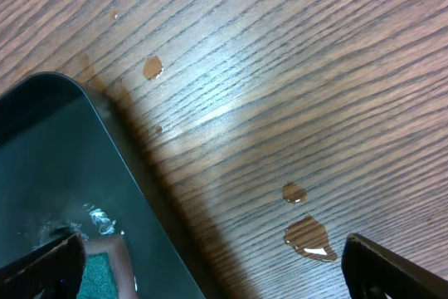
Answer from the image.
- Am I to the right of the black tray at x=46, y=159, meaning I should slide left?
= Yes
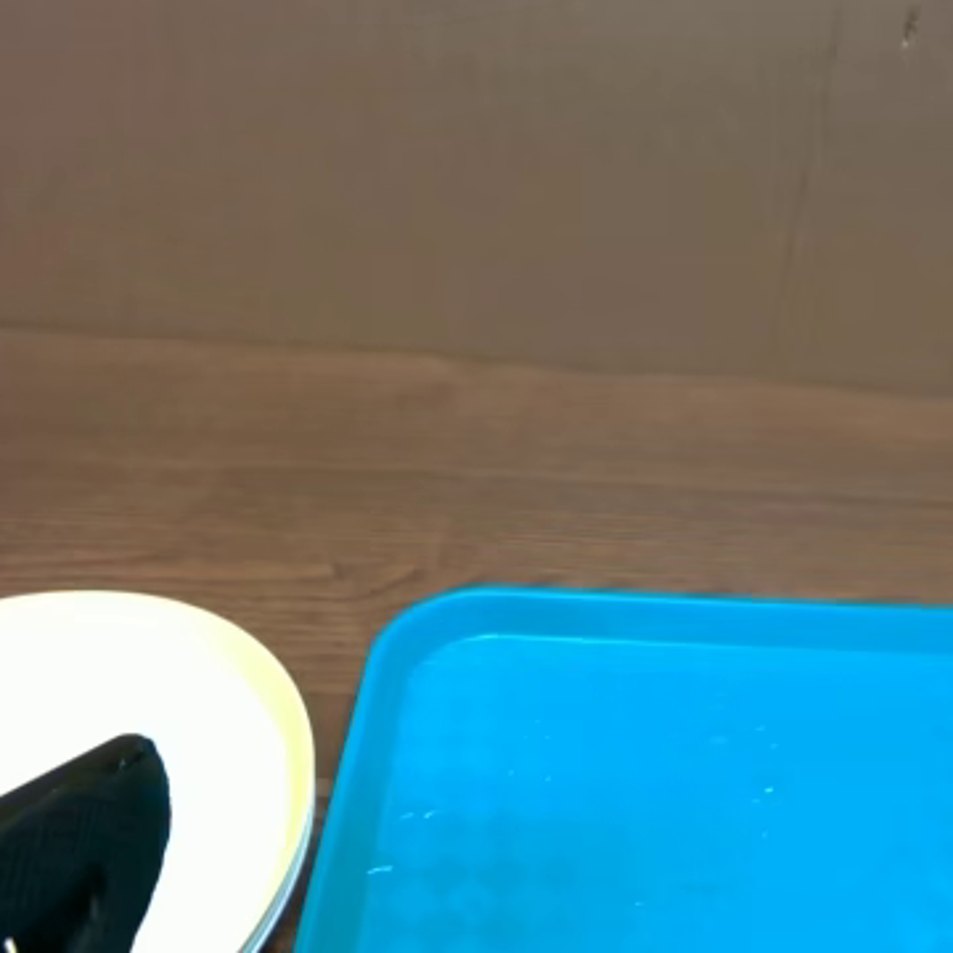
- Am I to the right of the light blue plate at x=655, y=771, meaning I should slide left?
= No
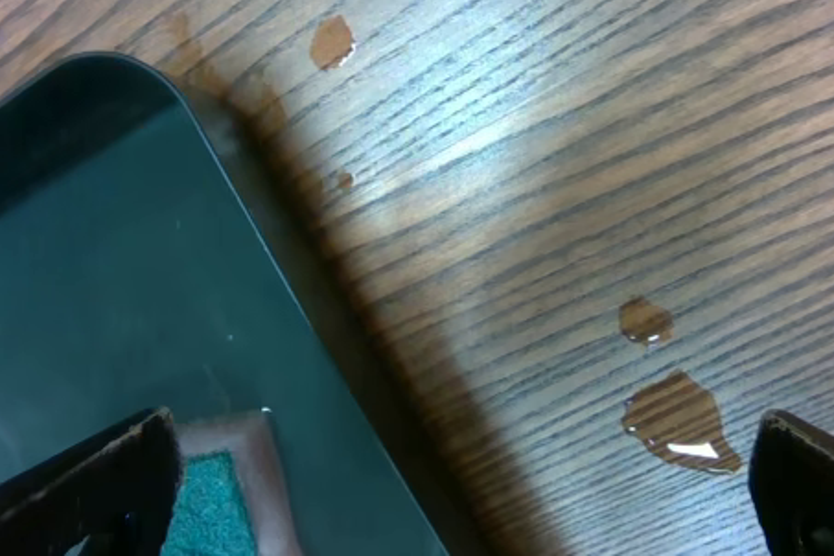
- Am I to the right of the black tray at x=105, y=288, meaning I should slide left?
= Yes
